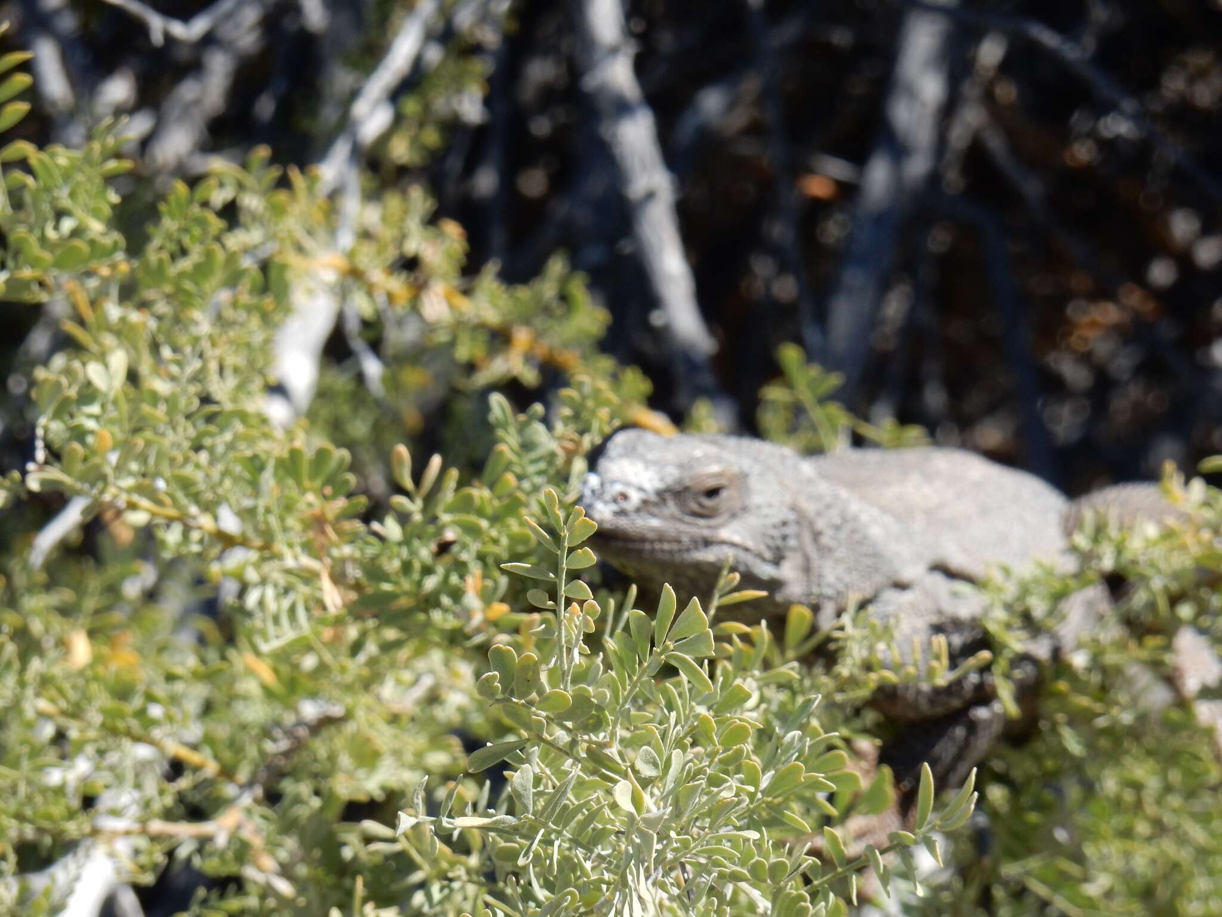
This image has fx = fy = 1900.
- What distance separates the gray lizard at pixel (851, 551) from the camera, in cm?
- From where the picture was taken, the gray lizard at pixel (851, 551) is about 50.7 centimetres away.
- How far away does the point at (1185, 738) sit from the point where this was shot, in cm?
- From the viewpoint of this photo, the point at (1185, 738) is 53.9 centimetres away.
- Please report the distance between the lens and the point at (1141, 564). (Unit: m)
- From the viewpoint of this photo, the point at (1141, 564) is 0.503 metres away.
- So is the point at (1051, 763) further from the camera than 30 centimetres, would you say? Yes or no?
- yes
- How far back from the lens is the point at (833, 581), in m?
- The range from the camera to the point at (833, 581) is 0.500 metres.
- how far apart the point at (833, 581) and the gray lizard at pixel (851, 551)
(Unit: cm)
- Measured in 3D, the distance from the point at (833, 581) to the gray lizard at pixel (851, 551) is 1.1 centimetres.
